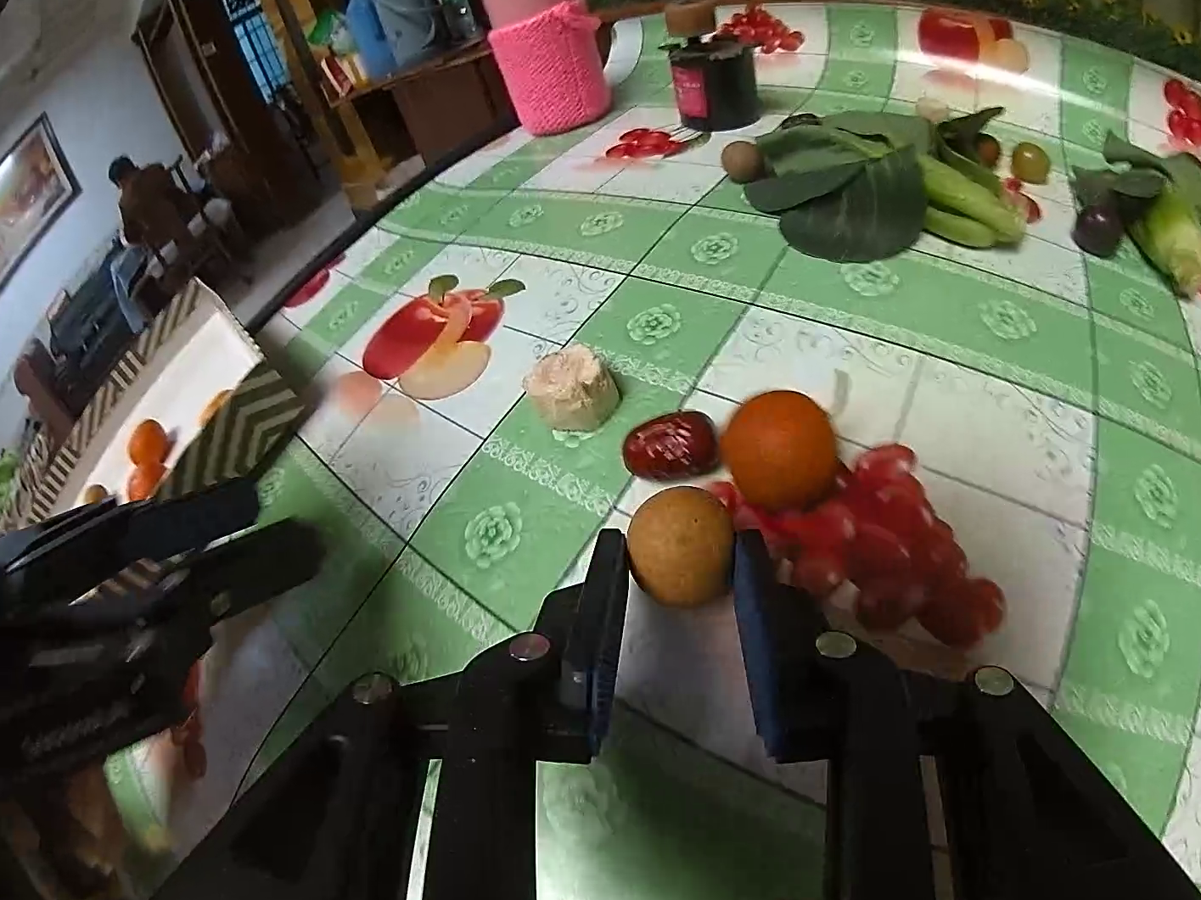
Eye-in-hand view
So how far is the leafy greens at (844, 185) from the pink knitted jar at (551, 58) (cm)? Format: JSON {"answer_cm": 25}
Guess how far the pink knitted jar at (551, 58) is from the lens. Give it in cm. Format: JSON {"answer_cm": 31}
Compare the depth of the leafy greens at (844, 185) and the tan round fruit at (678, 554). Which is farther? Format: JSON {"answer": "leafy greens"}
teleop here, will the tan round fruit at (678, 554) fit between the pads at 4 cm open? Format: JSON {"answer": true}
